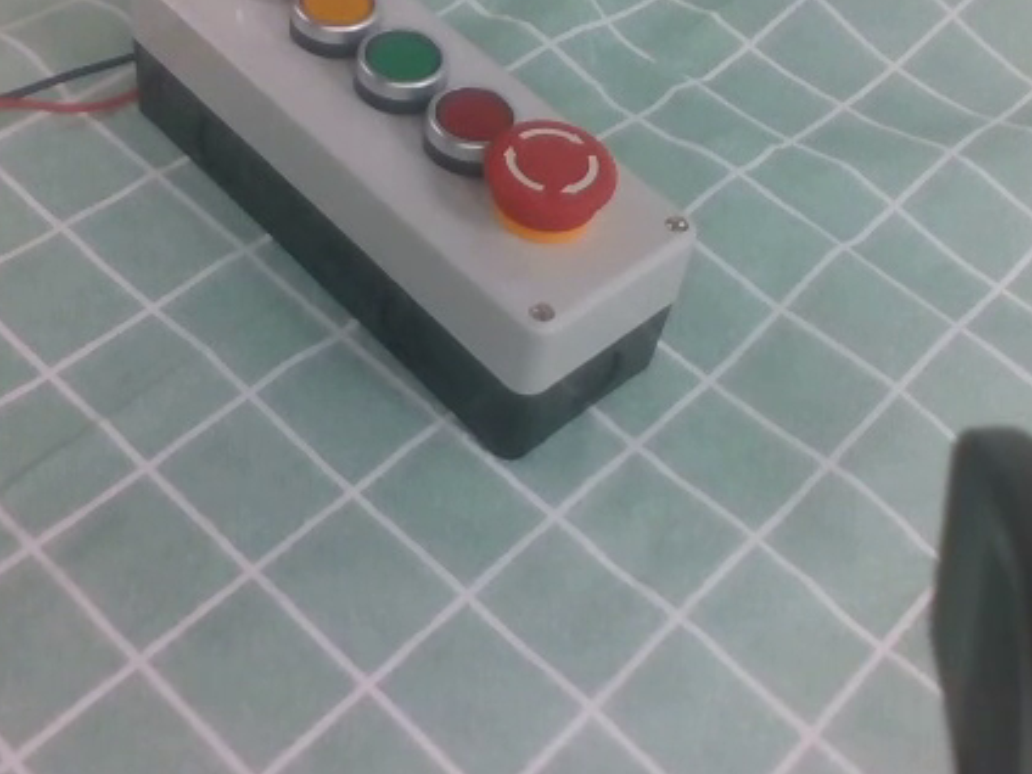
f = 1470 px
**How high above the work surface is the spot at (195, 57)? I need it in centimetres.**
5.2

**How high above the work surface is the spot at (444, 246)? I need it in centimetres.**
6.4

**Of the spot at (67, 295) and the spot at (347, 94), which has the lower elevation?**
spot at (67, 295)

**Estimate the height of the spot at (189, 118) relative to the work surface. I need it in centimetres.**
2.0

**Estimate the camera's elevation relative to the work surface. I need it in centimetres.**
38.0

